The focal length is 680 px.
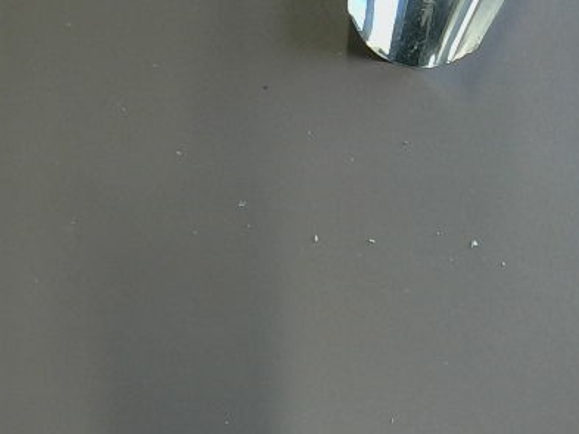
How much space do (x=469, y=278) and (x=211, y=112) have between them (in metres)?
0.164

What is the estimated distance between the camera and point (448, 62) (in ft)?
1.173

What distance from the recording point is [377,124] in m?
0.363

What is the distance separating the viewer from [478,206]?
0.361 metres

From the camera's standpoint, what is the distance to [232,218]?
1.204 feet

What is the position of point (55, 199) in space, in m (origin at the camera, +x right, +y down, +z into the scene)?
(-0.128, -0.010, 0.372)

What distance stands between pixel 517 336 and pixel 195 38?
0.235 metres

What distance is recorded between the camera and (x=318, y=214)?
36.5 centimetres

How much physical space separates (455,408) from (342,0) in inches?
8.89

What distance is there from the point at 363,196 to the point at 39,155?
0.178 meters

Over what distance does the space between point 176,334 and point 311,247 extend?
0.086 m

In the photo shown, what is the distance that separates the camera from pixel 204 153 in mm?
368

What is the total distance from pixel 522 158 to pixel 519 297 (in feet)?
0.243

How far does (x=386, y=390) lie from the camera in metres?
0.362

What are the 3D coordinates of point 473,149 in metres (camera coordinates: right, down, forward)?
(0.098, -0.036, 0.361)

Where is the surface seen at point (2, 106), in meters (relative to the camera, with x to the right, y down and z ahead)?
(-0.158, -0.061, 0.373)

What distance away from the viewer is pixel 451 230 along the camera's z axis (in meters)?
0.361

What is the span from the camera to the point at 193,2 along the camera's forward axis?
36.8 centimetres
